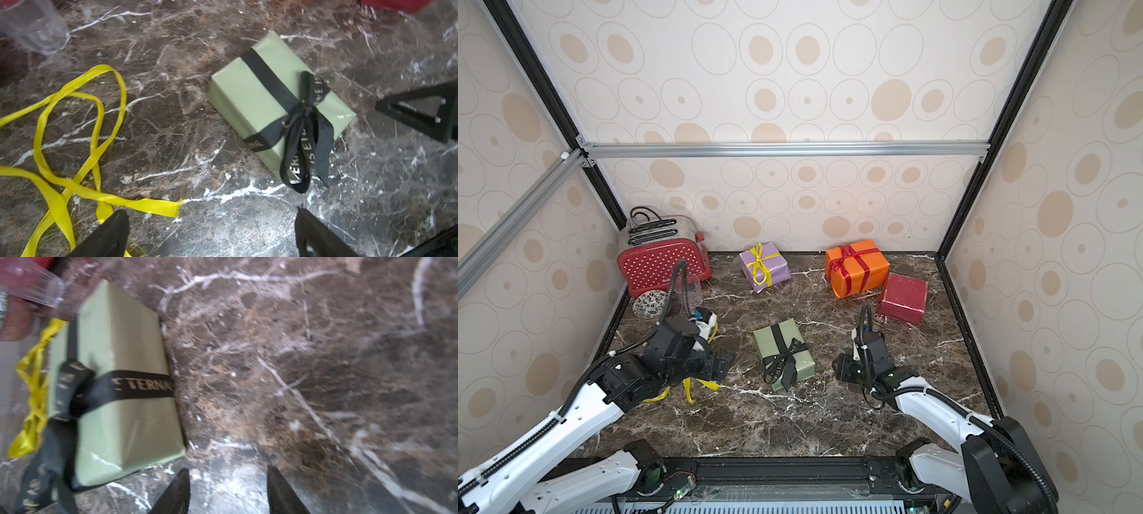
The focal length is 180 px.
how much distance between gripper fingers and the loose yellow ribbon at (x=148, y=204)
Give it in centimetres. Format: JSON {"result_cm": 18.8}
